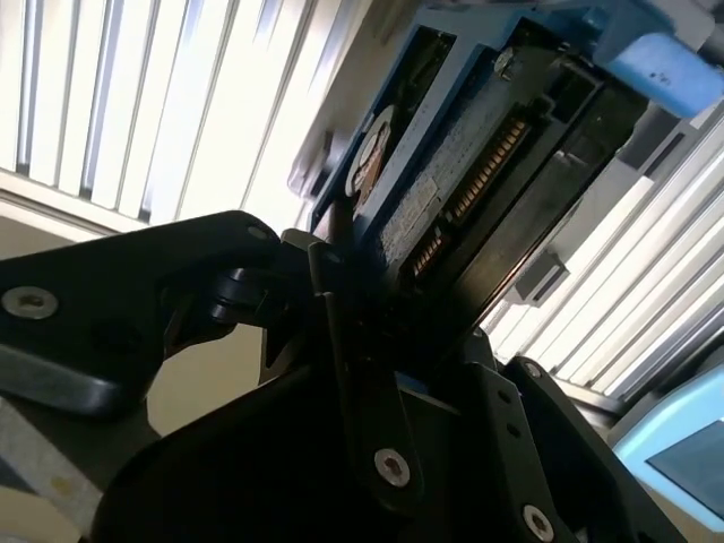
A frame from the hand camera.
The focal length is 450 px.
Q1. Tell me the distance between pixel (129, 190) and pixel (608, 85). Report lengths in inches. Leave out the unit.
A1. 11.9

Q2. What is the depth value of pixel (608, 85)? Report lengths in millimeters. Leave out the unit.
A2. 80

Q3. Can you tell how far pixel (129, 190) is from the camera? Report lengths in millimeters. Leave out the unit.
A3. 303

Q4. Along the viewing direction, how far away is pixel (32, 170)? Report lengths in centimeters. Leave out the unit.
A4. 29.5

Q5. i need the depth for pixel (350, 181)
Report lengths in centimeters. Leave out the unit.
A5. 17.2

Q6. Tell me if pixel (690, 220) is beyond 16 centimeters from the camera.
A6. Yep.

